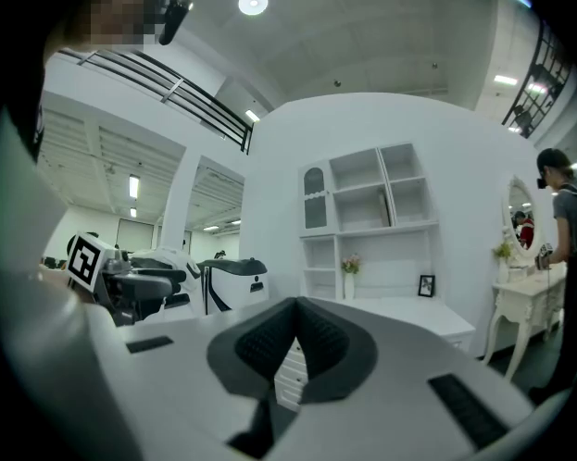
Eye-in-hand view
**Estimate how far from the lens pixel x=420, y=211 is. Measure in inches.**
About 32.8 inches

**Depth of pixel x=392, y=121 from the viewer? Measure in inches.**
About 39.7 inches

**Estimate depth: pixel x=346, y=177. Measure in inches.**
About 47.8 inches

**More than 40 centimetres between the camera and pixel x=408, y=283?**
Yes

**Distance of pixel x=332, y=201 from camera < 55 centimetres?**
No

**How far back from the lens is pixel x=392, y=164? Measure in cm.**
About 98.0 centimetres

